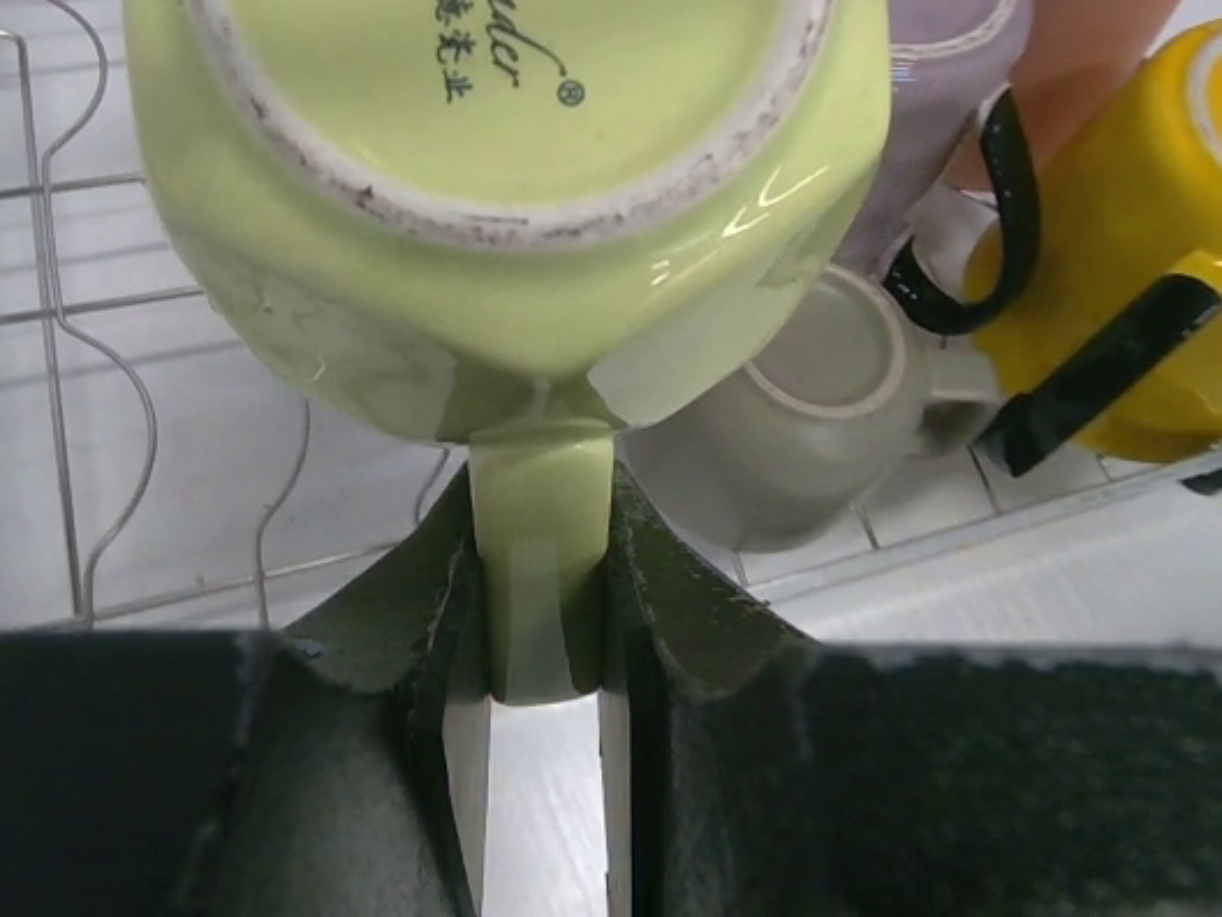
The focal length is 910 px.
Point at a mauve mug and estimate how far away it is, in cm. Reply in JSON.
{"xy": [936, 35], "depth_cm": 19.5}
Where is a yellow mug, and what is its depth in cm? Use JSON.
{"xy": [1158, 267], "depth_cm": 19.7}
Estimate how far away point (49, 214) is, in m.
0.291
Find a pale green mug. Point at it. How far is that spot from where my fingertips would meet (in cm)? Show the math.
Where the fingertips would meet: at (557, 480), depth ≈ 14.9 cm
Pale green mug: at (512, 86), depth ≈ 8.8 cm
Forward = object depth − fingertip depth = 8.8 − 14.9 = -6.1 cm
Right of the fingertips ≈ -0.4 cm
Down from the fingertips ≈ -4.5 cm
Straight-line distance = √(forward² + right² + down²) = √((-6.1)² + (-0.4)² + (-4.5)²) = 7.6 cm
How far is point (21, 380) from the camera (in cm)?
26.9
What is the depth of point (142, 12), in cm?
8.4
